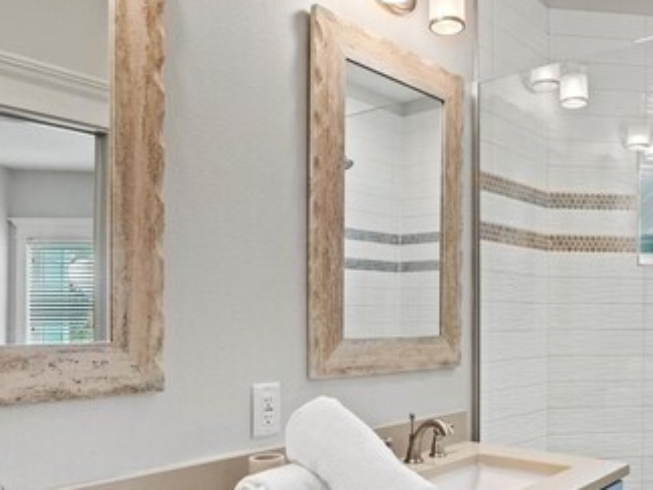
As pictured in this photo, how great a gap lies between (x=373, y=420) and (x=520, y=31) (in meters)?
1.64

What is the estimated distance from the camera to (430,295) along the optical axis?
206 centimetres

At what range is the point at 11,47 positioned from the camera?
127 cm

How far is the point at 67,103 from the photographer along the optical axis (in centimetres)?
132

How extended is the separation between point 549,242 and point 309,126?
1.11m

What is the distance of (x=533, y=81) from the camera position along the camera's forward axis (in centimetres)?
240

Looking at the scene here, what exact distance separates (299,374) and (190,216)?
1.53 ft

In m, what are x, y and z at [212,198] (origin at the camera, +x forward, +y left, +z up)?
(1.51, 0.23, 0.09)

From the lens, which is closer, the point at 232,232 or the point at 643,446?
the point at 232,232

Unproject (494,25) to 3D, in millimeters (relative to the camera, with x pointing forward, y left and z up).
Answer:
(2467, -613, 790)

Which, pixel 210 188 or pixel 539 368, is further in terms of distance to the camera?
pixel 539 368

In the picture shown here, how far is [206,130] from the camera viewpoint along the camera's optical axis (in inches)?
59.6

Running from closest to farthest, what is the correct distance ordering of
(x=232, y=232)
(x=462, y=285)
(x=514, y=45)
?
1. (x=232, y=232)
2. (x=462, y=285)
3. (x=514, y=45)

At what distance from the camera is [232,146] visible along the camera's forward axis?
156cm

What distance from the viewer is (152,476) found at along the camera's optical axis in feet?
4.41

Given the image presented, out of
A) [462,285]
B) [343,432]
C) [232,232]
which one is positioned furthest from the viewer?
[462,285]

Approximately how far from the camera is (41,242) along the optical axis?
50.2 inches

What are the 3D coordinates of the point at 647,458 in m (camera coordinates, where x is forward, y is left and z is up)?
(2.22, -1.14, -0.76)

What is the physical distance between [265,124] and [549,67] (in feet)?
4.11

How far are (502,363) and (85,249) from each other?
146 centimetres

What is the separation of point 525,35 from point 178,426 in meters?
2.02

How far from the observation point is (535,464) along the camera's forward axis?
1.76 m

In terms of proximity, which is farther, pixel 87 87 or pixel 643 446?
pixel 643 446
